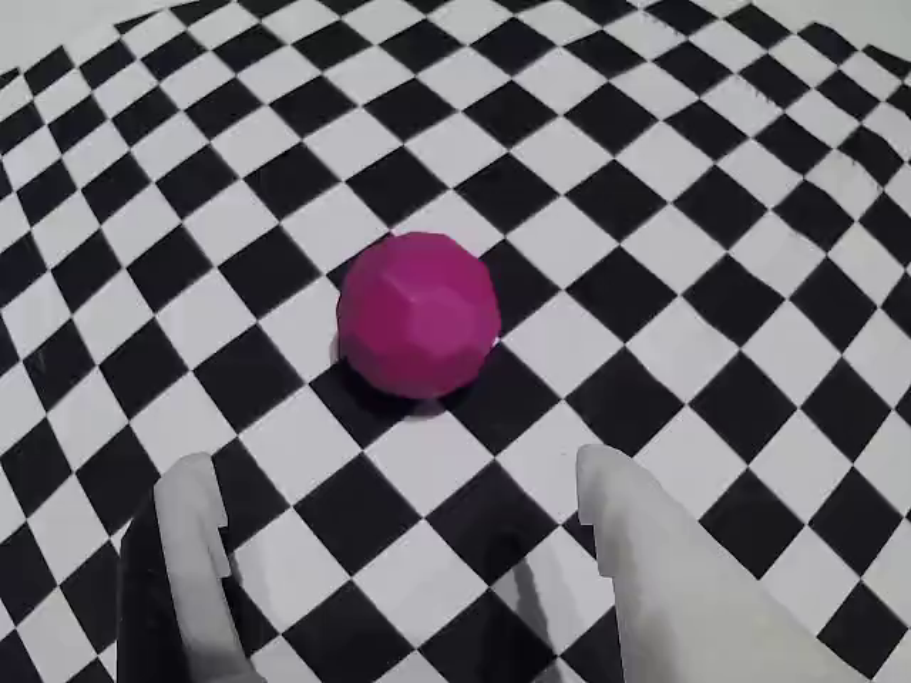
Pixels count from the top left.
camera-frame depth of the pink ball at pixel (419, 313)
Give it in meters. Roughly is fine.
0.15 meters

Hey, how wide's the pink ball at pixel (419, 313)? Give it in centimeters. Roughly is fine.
3 centimeters

